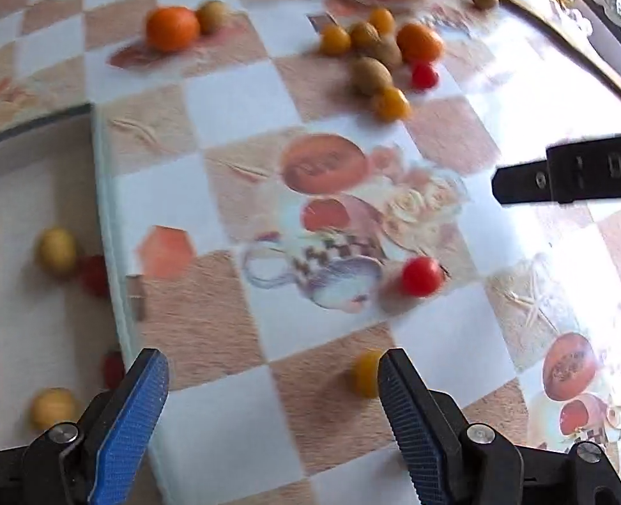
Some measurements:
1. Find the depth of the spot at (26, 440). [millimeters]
150
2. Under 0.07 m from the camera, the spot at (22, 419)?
No
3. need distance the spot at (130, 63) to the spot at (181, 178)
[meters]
0.113
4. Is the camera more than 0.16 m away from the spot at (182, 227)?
Yes
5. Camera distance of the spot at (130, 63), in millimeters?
242
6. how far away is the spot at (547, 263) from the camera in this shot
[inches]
9.1
